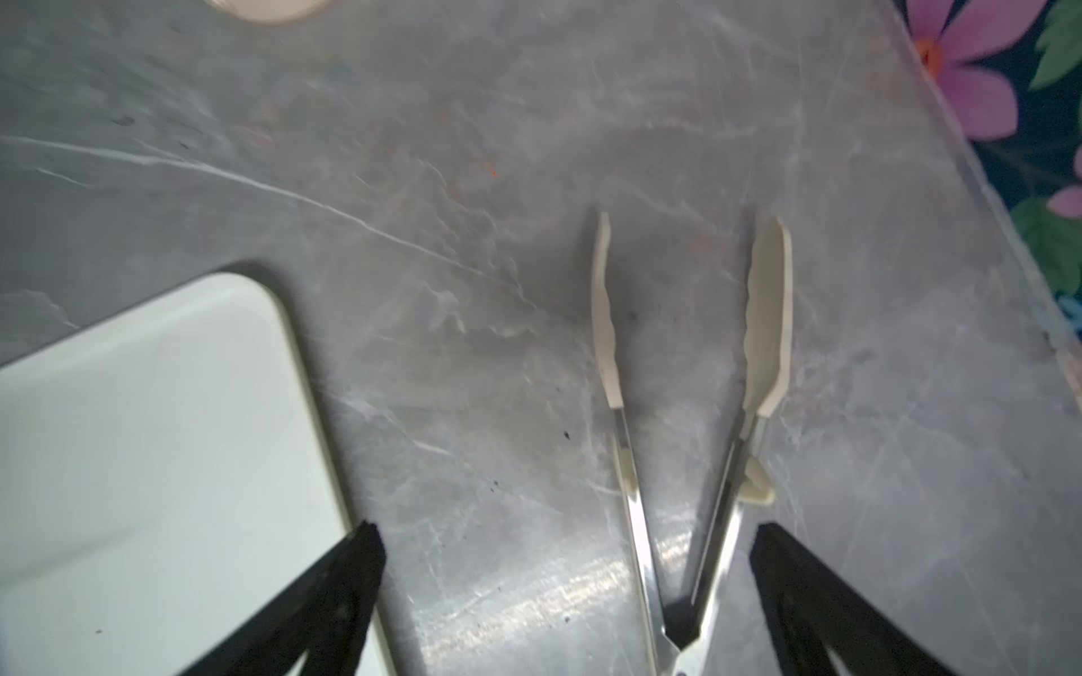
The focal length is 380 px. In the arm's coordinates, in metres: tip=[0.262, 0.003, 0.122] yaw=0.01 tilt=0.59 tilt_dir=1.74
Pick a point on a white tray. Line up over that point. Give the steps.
White tray: at (171, 498)
Going straight down, the gripper lands at: (583, 451)
Gap right in the picture ≈ -0.232 m
Gap up in the picture ≈ -0.026 m
Picture right, in the arm's axes = (cos(yaw), sin(yaw)) = (cos(0.01), sin(0.01)) = (1.000, 0.010)
Picture up, in the arm's axes = (-sin(yaw), cos(yaw)) = (-0.010, 1.000)
Move = gap right · picture right + gap up · picture up = -0.232 · (1.000, 0.010) + (-0.026) · (-0.010, 1.000) = (-0.232, -0.028) m
Target = tip + move = (0.262, 0.003) + (-0.232, -0.028) = (0.030, -0.025) m
Length of the move = √((-0.232)² + (-0.028)²) = 0.234 m
Lined up before moving (within 0.02 m)? 0.234 ≥ 0.02, so no
